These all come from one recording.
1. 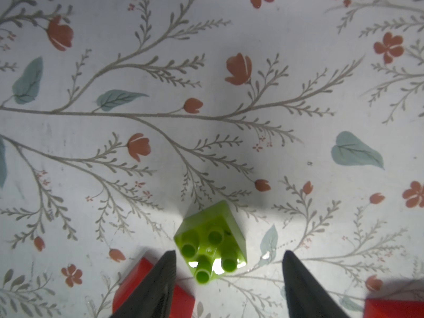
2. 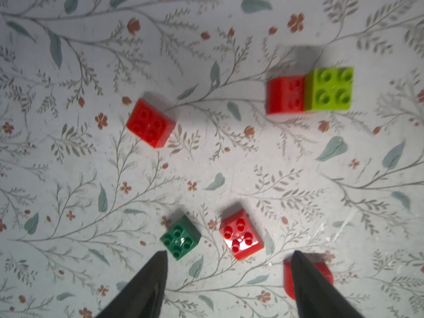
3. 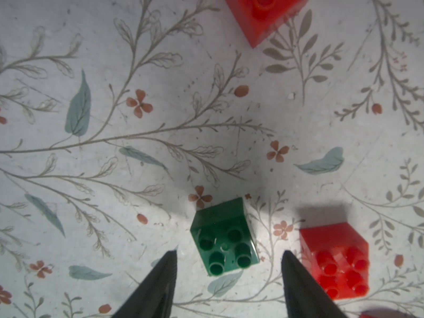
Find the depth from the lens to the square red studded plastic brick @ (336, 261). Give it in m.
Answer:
0.093
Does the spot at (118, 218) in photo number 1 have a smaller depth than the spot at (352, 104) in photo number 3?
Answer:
No
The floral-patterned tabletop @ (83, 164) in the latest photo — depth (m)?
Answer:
0.119
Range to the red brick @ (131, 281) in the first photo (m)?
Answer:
0.121
